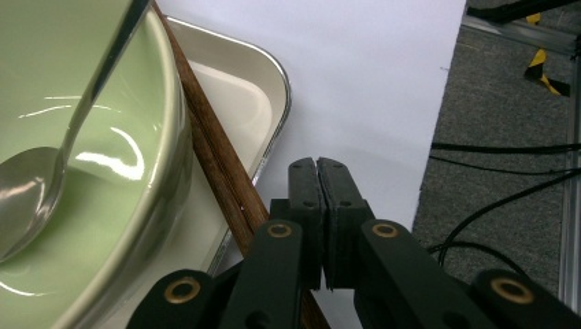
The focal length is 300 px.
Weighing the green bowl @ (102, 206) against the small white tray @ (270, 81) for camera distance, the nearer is the green bowl.
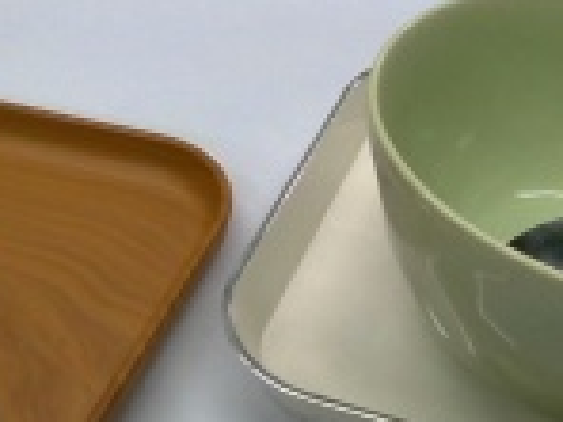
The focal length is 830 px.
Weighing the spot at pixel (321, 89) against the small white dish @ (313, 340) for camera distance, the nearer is the small white dish @ (313, 340).
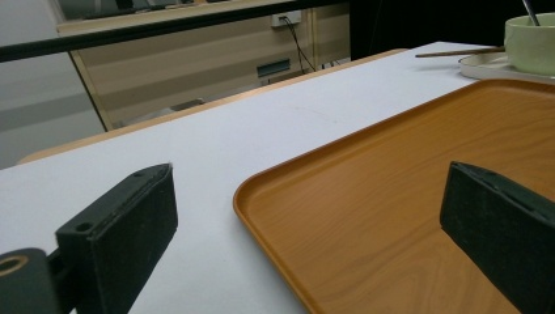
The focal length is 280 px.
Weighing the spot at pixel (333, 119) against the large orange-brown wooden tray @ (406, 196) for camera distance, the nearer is the large orange-brown wooden tray @ (406, 196).
